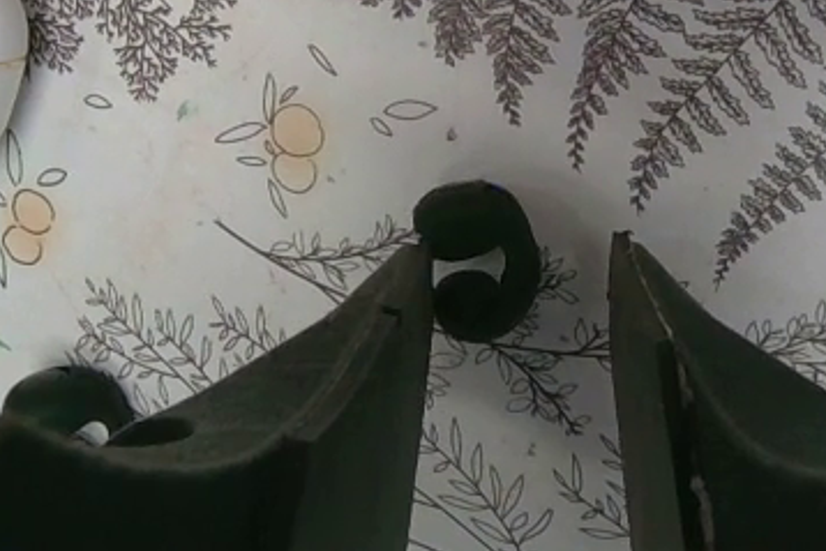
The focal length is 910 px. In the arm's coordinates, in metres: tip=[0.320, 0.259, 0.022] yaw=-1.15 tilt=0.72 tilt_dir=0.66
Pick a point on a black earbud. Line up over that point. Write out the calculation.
Black earbud: pixel (478, 215)
Going straight down, the gripper lands at: (529, 251)
Offset right in the picture ≈ -0.008 m
Offset up in the picture ≈ 0.006 m
Picture right, in the arm's axes = (cos(yaw), sin(yaw)) = (cos(-1.15), sin(-1.15)) = (0.408, -0.913)
Picture up, in the arm's axes = (-sin(yaw), cos(yaw)) = (0.913, 0.408)
Move = offset right · picture right + offset up · picture up = -0.008 · (0.408, -0.913) + 0.006 · (0.913, 0.408) = (0.002, 0.010) m
Target = tip + move = (0.320, 0.259) + (0.002, 0.010) = (0.322, 0.269) m
Length of the move = √(0.002² + 0.010²) = 0.010 m
Lined up to begin with (within 0.02 m)? 0.010 < 0.02, so yes
